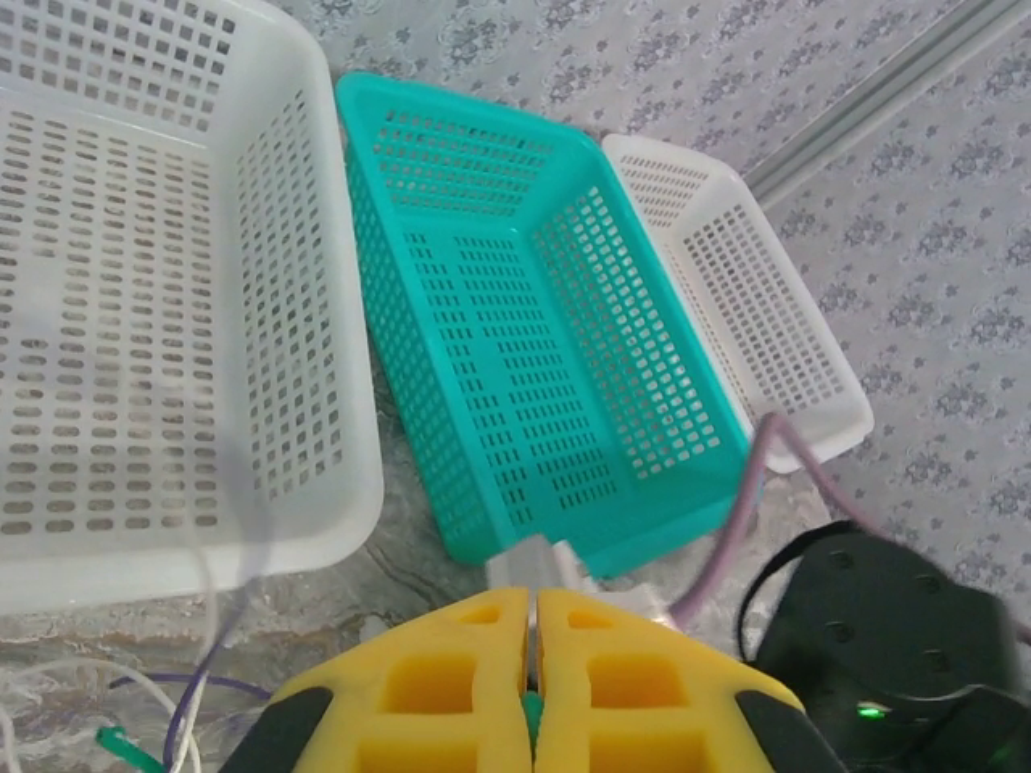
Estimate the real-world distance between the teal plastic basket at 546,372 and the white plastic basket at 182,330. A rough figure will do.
The Euclidean distance from the teal plastic basket at 546,372 to the white plastic basket at 182,330 measures 28 centimetres.
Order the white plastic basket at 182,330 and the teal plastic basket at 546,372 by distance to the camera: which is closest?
In the comparison between the white plastic basket at 182,330 and the teal plastic basket at 546,372, the closer to the camera is the white plastic basket.
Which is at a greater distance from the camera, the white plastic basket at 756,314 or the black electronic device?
When the white plastic basket at 756,314 and the black electronic device are compared by camera distance, the farther is the white plastic basket.
